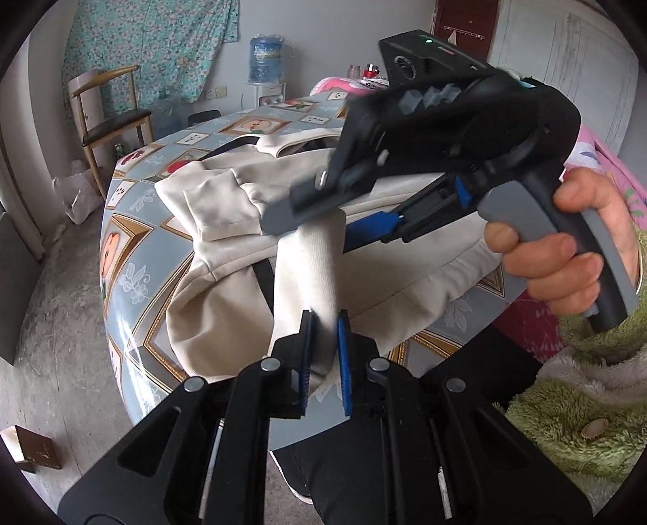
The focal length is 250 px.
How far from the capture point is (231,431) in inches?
1.89

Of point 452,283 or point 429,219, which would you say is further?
point 452,283

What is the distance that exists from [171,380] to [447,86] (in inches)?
9.56

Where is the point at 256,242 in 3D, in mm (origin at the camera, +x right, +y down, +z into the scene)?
(-64, -13, 225)

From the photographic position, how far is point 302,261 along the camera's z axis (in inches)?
4.90

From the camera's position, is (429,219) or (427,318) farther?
(427,318)

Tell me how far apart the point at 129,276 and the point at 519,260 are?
1.084ft

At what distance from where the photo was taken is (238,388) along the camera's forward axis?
0.065m

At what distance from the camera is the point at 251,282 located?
8.17 inches

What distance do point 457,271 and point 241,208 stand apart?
233 millimetres

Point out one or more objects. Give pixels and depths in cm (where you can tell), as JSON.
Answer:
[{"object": "water dispenser", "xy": [265, 61]}, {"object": "wooden chair", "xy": [109, 121]}, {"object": "cream jacket", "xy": [404, 259], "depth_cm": 23.4}, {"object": "plastic bag", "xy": [77, 194]}, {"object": "patterned blue cloth", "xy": [134, 250], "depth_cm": 22.5}, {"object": "brown box", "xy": [37, 448]}]

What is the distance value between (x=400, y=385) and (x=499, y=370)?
0.209 metres

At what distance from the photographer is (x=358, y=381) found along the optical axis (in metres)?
0.075

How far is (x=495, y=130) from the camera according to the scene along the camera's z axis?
7.5 centimetres

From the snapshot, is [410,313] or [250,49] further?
[250,49]

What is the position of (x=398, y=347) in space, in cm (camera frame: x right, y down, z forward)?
(6.1, 7.5, 18.9)

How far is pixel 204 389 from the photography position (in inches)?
2.52

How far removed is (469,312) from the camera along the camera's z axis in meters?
0.218
